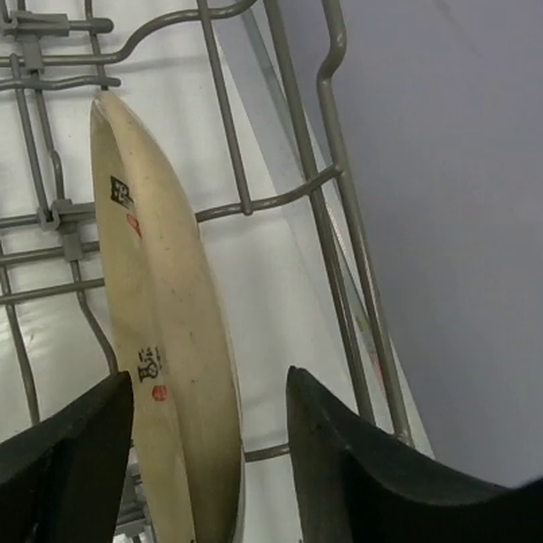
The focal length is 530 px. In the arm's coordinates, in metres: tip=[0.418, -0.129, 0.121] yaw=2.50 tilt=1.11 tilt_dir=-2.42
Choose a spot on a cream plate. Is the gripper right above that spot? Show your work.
Cream plate: pixel (155, 297)
Going straight down, the gripper lands at: (138, 396)
Offset right in the picture ~ -0.024 m (measured parallel to the ground, though from here the point appears right of the landing spot)
Offset up in the picture ~ 0.016 m
Picture right, in the arm's axes = (cos(yaw), sin(yaw)) = (cos(2.50), sin(2.50)) = (-0.801, 0.598)
Picture up, in the arm's axes = (-sin(yaw), cos(yaw)) = (-0.598, -0.801)
Move = offset right * picture right + offset up * picture up = -0.024 * (-0.801, 0.598) + 0.016 * (-0.598, -0.801) = (0.010, -0.027) m
Target = tip + move = (0.418, -0.129) + (0.010, -0.027) = (0.428, -0.156) m
Length of the move = sqrt(0.010**2 + (-0.027)**2) = 0.029 m
Lined up (within 0.02 m)? 0.029 >= 0.02, so no
